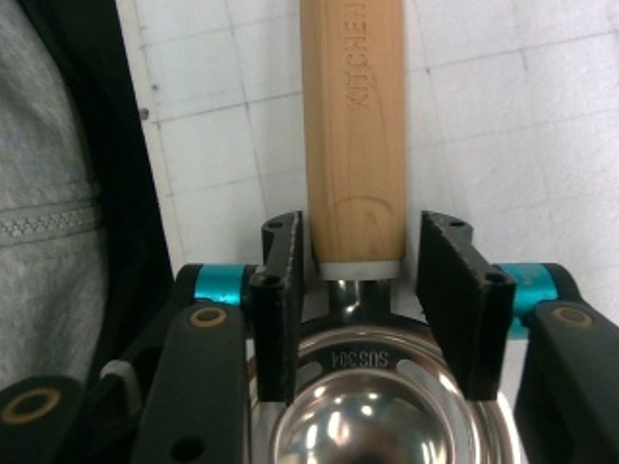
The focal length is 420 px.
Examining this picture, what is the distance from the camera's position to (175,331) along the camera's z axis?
0.063 metres

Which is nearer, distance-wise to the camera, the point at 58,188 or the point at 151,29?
the point at 151,29

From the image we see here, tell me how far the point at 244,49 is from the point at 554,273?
0.090 metres

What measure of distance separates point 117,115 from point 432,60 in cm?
12.8

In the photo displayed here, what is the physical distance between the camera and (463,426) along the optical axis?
0.085 metres

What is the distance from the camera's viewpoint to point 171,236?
114 mm

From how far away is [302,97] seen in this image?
106 mm

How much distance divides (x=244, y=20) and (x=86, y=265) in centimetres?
11.4

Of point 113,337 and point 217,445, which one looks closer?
point 217,445

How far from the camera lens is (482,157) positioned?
108 millimetres

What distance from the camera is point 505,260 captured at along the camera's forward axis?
0.108m

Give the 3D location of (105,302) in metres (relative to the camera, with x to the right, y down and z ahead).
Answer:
(-0.087, 0.030, 0.180)

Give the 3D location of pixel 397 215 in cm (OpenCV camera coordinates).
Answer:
(1.9, -0.4, 8.9)

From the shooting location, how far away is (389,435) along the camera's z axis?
86 millimetres

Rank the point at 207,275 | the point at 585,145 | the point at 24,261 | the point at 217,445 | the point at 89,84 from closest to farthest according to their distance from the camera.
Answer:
the point at 217,445, the point at 207,275, the point at 585,145, the point at 24,261, the point at 89,84

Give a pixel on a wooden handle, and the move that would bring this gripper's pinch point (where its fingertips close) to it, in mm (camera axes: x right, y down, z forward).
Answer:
(354, 116), offset (-2, -30, -25)

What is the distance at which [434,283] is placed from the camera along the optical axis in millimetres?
85

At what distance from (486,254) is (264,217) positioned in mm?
59
